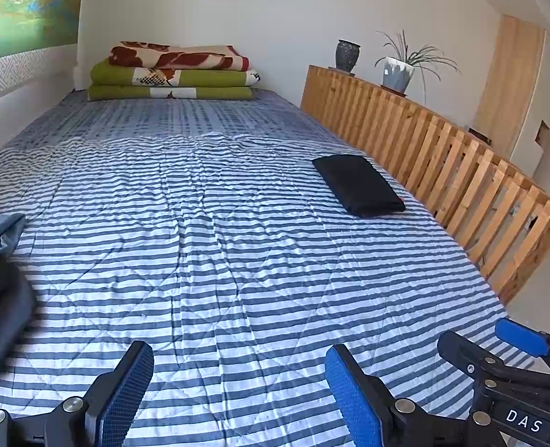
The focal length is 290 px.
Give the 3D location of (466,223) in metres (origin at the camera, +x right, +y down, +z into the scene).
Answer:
(0.515, -0.023, 0.672)

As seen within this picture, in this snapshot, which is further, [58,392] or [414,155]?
[414,155]

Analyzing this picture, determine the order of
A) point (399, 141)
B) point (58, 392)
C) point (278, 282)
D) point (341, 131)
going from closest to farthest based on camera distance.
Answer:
1. point (58, 392)
2. point (278, 282)
3. point (399, 141)
4. point (341, 131)

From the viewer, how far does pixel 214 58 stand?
4.199ft

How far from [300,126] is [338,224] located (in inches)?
27.75

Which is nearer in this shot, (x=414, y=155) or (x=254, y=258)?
(x=254, y=258)

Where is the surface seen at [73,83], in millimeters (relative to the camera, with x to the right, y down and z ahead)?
(-1134, -897, 1313)

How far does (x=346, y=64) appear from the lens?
1310mm

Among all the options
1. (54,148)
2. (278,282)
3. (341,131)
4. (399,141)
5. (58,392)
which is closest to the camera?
(58,392)

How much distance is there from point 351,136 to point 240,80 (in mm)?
625

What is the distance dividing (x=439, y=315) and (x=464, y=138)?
20.01 inches

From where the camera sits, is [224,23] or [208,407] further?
[224,23]

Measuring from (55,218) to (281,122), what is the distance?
924mm

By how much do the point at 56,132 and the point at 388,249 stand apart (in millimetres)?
1074

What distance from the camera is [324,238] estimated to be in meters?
0.524

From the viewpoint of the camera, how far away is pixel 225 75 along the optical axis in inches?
52.21

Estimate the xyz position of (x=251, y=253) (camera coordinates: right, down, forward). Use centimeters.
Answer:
(-3.6, 4.5, 45.0)

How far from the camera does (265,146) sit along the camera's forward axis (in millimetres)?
864

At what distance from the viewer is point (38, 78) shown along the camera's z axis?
0.888m

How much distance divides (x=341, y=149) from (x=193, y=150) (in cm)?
51.4

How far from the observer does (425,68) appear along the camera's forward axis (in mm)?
1915

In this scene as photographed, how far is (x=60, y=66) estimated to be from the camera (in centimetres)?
107.5

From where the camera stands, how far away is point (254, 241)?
1.563ft
